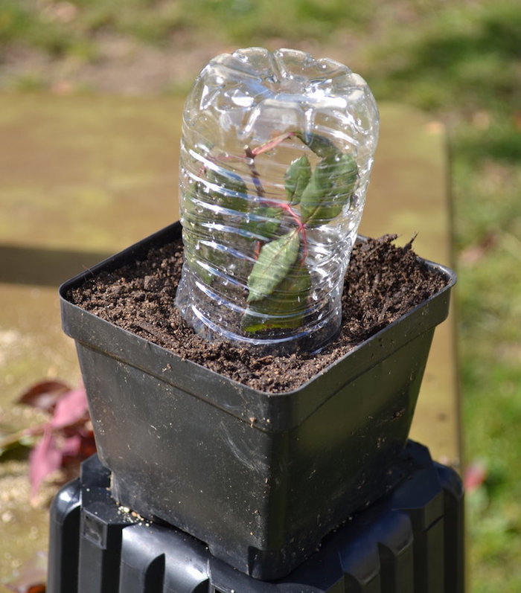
### I'd like the distance from the camera to the cut plastic bottle at (272, 195). (Unit: cm) Roughly is fine. Number only.
64

### Any idea how far the black ribbed plastic container at (339, 566) is from the square plastic pot at (248, 431) in cm? Roughly is fine. Number only.
10

### distance from camera to the black ribbed plastic container at (339, 566) in cm? Roughly is fine. Number only.
66

### As seen in the photo, which lies farther from the camera: the spot at (299, 402) or the spot at (374, 481)?
spot at (374, 481)

